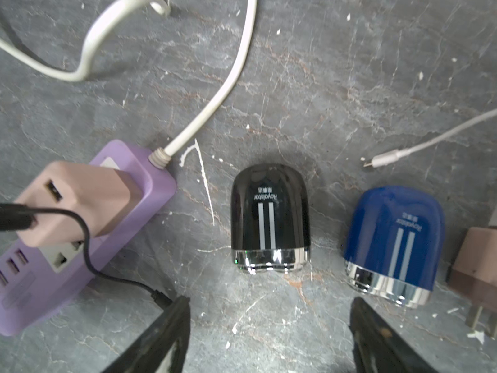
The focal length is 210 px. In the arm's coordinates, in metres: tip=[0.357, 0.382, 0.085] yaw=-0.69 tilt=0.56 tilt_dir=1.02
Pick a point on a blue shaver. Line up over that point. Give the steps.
Blue shaver: pixel (396, 235)
Going straight down, the gripper lands at: (279, 277)
Offset right in the image ≈ 0.072 m
Offset up in the image ≈ 0.027 m
Image right, in the arm's axes = (cos(yaw), sin(yaw)) = (cos(-0.69), sin(-0.69)) = (0.771, -0.637)
Image up, in the arm's axes = (-sin(yaw), cos(yaw)) = (0.637, 0.771)
Move = offset right * image right + offset up * image up = 0.072 * (0.771, -0.637) + 0.027 * (0.637, 0.771) = (0.073, -0.025) m
New position = tip + move = (0.357, 0.382) + (0.073, -0.025) = (0.430, 0.357) m
Distance to move = sqrt(0.073^2 + (-0.025)^2) = 0.077 m
Already lined up (within 0.02 m)? 0.077 >= 0.02, so no
